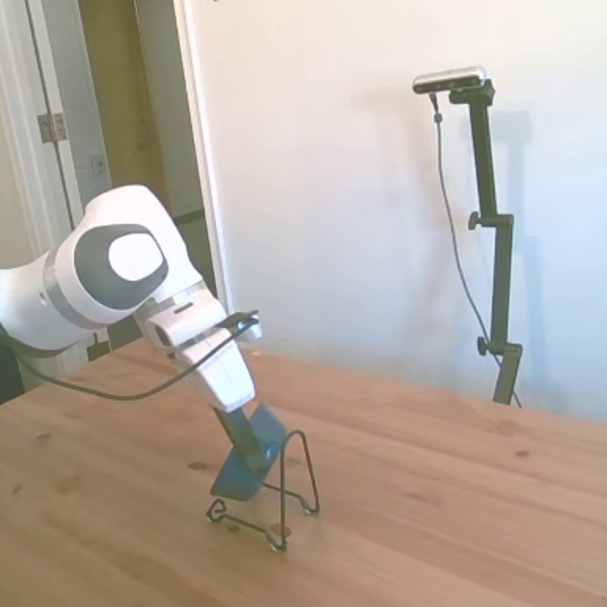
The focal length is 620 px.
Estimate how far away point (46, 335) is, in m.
0.616
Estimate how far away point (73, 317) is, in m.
0.589
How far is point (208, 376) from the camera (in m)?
0.596
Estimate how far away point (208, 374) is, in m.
0.597
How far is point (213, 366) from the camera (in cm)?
59.9
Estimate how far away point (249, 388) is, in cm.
60.4
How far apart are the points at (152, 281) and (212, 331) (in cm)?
7.9
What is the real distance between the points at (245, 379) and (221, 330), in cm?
5.4
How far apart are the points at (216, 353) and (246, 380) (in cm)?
3.9
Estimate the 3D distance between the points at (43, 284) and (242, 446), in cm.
27.8
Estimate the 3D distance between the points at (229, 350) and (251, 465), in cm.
16.3
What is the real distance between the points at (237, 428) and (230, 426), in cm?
0.8
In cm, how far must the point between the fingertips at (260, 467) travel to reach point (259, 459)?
1.5
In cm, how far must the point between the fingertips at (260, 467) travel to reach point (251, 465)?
1.7
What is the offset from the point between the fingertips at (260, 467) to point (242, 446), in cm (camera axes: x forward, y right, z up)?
-1.7, -2.1, 2.8
